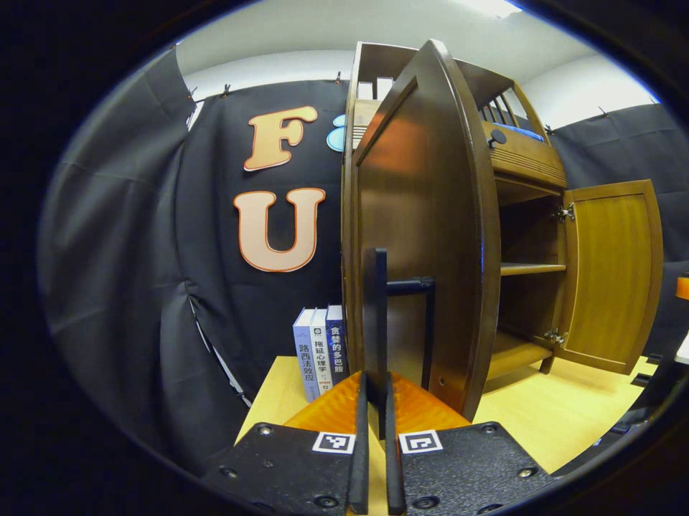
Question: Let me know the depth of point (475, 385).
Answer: ~9.7 cm

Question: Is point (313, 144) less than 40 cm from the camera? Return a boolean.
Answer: false

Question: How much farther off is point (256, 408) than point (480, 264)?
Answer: ~31.1 cm

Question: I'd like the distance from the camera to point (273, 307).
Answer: ~77.4 cm

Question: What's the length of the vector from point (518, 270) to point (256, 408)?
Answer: ~68.8 cm

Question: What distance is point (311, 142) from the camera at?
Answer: ~69.9 cm

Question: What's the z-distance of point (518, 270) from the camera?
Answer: ~36.3 cm

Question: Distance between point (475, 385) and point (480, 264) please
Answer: ~8.2 cm

